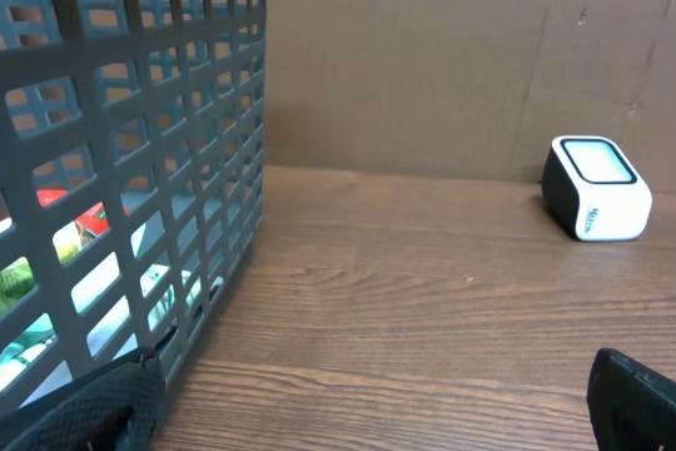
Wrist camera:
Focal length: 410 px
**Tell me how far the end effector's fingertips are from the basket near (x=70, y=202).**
The gap is 4.4 in.

